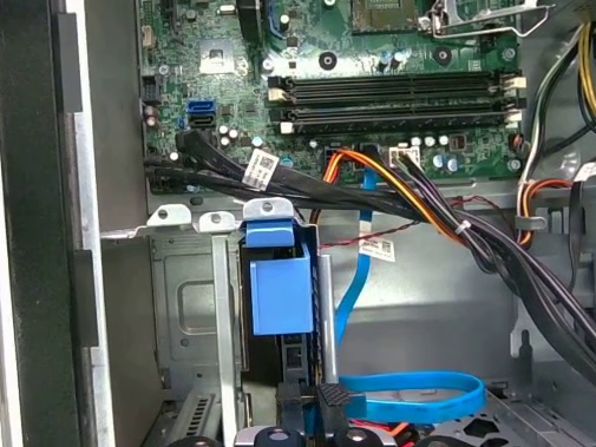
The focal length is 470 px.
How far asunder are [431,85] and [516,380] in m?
0.211

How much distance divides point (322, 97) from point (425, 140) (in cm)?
7.1

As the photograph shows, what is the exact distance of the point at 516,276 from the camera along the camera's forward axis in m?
0.237

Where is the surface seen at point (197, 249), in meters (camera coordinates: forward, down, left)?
(0.313, 0.017, 0.067)

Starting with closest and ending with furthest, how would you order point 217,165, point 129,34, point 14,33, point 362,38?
point 14,33 → point 217,165 → point 129,34 → point 362,38

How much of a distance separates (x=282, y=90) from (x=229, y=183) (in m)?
0.082

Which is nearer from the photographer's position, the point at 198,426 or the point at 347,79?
the point at 198,426

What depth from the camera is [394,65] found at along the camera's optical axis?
306 mm

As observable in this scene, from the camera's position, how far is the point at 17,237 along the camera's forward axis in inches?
5.58

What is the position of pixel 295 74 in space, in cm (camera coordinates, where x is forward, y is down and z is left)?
(30.3, -9.6, 0.2)

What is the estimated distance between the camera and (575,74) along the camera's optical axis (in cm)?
32.1

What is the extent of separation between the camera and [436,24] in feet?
1.003

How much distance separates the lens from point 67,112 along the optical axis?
14.7 cm

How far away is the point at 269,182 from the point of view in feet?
0.777

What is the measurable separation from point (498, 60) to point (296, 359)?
24.9 centimetres

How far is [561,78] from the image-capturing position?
12.61 inches

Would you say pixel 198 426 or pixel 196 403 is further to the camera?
pixel 196 403
